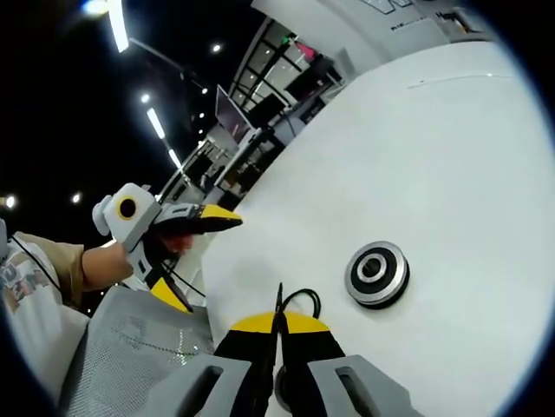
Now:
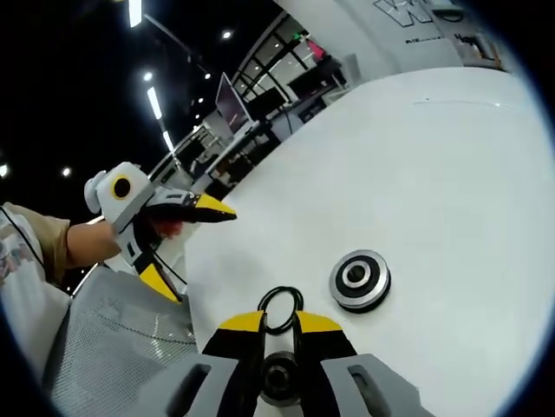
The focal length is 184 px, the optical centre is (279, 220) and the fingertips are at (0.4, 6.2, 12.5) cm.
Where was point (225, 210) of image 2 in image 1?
[231, 216]
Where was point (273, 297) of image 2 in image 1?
[291, 300]
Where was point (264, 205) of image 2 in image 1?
[275, 209]
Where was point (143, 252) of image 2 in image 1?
[153, 267]
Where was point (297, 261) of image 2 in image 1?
[311, 262]
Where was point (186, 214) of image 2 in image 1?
[194, 226]
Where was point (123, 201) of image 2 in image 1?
[130, 221]
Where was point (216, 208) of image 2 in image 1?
[221, 215]
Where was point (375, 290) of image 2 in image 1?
[393, 283]
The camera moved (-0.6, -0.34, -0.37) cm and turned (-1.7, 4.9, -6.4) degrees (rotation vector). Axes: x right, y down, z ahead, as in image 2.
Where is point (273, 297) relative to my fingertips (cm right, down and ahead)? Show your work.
Same point in image 1: (291, 300)
Lens distortion: small
With the camera's turn undone = (291, 300) rotated by (1.7, -4.9, 6.4) degrees = (267, 294)
Shift in x = 267 - 273 = -6 px, too small to triangulate
Estimated depth ≈ 16.6 cm
Right of the camera ≈ -0.6 cm
Down from the camera ≈ 7.4 cm
From the fingertips = (right, down, depth) - fingertips = (-0.6, 7.4, 16.6) - (0.4, 6.2, 12.5) = (-1.0, 1.2, 4.1) cm
Between the fingers? no
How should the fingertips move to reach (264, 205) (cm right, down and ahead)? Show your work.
Same point in image 1: (275, 209)
Lens distortion: small
With the camera's turn undone = (275, 209) rotated by (1.7, -4.9, 6.4) degrees = (261, 202)
Shift in x = 261 - 264 = -3 px, too small to triangulate
Estimated depth ≈ 32.6 cm
Right of the camera = (x - centre x) * depth / focal length = (264 - 279) * 32.6 / 184 = -2.7 cm
Down from the camera = (y - centre y) * depth / focal length = (205 - 220) * 32.6 / 184 = -2.7 cm
From the fingertips = (right, down, depth) - fingertips = (-2.7, -2.7, 32.6) - (0.4, 6.2, 12.5) = (-3.1, -8.9, 20.1) cm
Between the fingers? no
